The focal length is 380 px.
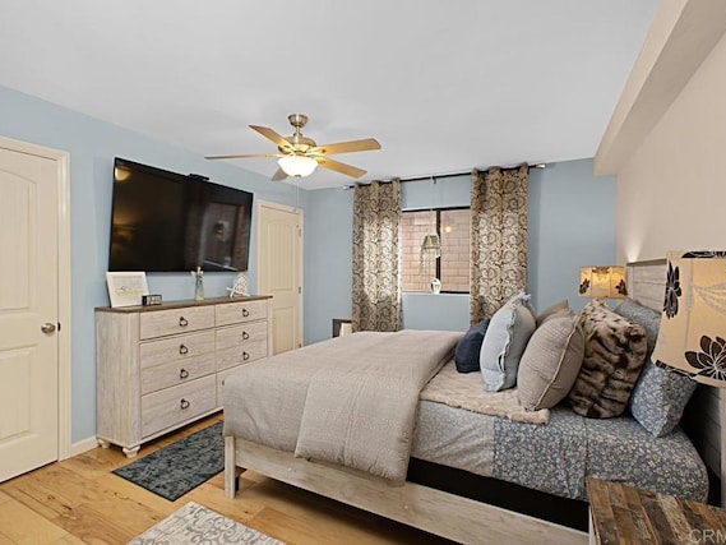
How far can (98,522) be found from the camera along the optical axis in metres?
2.02

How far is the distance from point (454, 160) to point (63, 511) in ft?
14.2

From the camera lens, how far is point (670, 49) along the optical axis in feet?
5.85

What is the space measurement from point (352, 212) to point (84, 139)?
326 centimetres

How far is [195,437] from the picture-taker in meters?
3.06

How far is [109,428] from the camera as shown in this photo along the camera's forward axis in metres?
2.83

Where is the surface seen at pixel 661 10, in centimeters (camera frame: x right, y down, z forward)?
(135, -119, 180)

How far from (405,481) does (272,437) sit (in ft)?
2.40

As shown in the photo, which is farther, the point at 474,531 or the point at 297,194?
the point at 297,194

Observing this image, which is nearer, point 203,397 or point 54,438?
point 54,438

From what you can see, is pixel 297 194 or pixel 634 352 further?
pixel 297 194

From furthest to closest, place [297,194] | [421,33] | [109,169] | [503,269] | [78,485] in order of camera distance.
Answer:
[297,194] > [503,269] > [109,169] > [78,485] > [421,33]

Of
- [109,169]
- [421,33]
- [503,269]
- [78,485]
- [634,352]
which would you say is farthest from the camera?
[503,269]

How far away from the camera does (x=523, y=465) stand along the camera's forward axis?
160cm

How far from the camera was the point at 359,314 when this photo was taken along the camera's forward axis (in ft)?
17.3

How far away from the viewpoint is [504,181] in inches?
178

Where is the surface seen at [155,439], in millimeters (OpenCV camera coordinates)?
(-1669, 1339, 3007)

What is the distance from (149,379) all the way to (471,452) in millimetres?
2387

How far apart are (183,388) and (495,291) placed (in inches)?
135

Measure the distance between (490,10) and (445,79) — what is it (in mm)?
651

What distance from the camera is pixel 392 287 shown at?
5.12m

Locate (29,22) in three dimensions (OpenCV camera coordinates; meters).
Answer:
(-1.63, -1.22, 1.81)

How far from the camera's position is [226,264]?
13.7ft
